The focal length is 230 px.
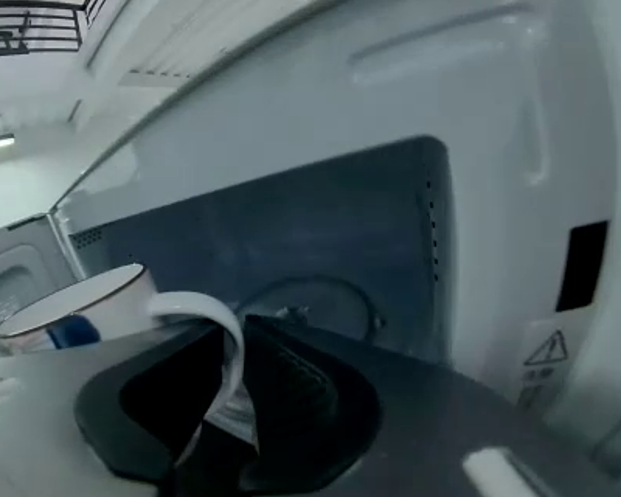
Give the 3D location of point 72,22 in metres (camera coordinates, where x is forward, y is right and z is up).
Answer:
(0.934, -2.440, 2.495)

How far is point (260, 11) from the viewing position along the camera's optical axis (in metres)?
1.66

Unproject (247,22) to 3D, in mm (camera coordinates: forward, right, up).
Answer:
(1767, -503, 2406)

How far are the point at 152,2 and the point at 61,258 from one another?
190.6 cm

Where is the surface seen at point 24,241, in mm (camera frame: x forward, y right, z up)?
(103, -232, -6)

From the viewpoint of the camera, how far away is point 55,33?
32.51 inches

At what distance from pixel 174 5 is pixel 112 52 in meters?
0.74

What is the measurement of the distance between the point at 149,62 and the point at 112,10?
3.272 feet

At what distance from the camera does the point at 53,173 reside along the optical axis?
5.536 ft

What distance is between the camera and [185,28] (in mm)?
1429

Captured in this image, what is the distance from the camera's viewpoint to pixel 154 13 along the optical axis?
2.855ft

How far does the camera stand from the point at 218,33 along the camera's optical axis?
1748mm

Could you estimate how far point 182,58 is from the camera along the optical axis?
1906 millimetres

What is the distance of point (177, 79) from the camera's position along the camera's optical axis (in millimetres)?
2266

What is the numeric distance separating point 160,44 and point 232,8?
82.7 centimetres

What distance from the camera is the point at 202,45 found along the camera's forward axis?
1850mm

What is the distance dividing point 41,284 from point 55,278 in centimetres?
1.4
